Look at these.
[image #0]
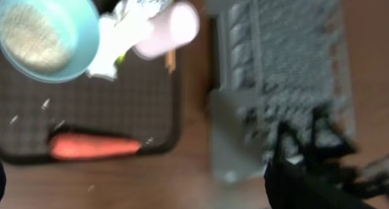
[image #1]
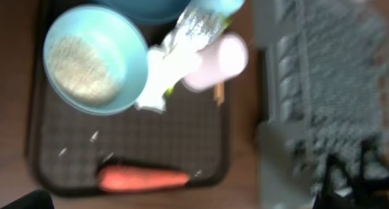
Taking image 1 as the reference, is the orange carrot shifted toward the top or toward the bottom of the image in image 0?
toward the top
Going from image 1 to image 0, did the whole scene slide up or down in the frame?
up
